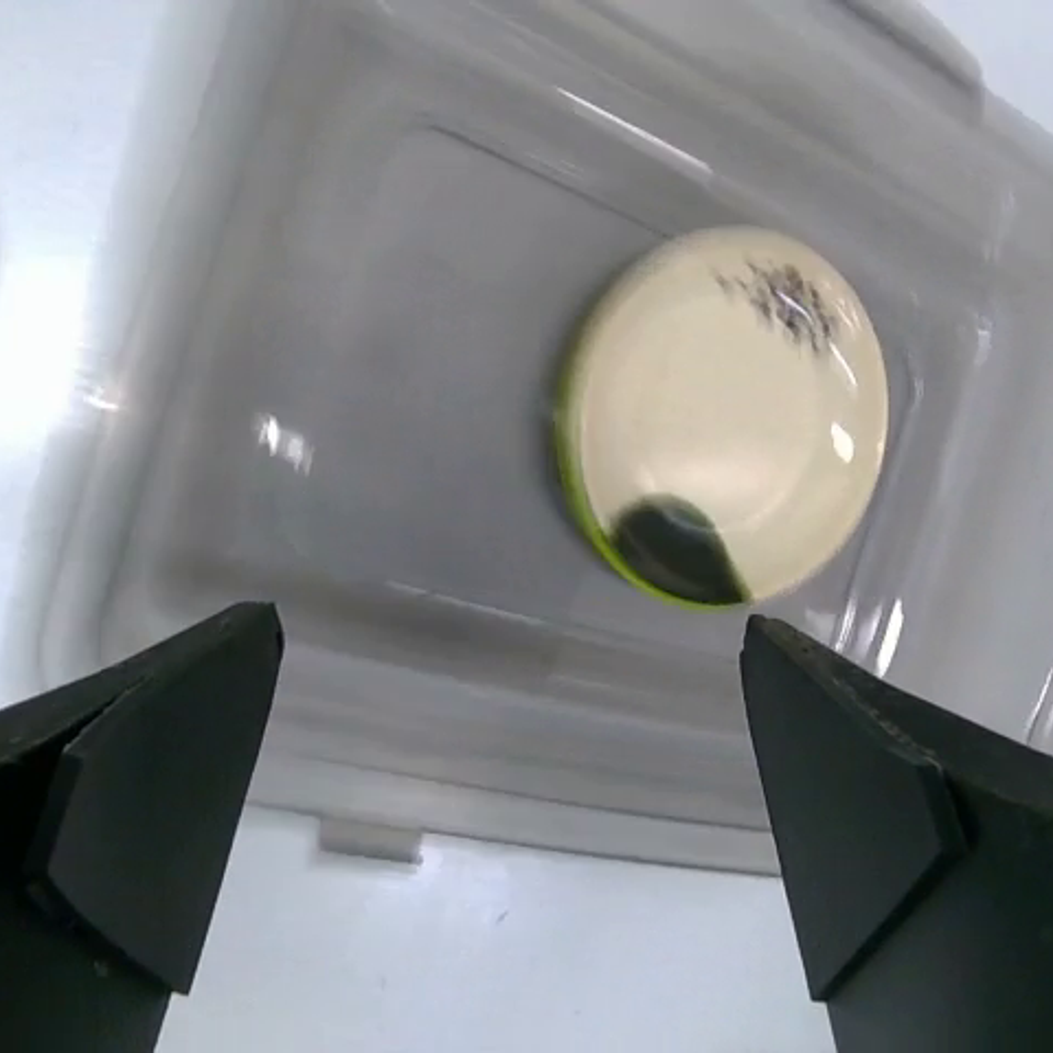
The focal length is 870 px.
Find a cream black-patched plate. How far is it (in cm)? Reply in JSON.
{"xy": [722, 400], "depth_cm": 36.0}
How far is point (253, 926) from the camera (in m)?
0.357
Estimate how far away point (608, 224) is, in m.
0.383
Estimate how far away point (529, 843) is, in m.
0.404
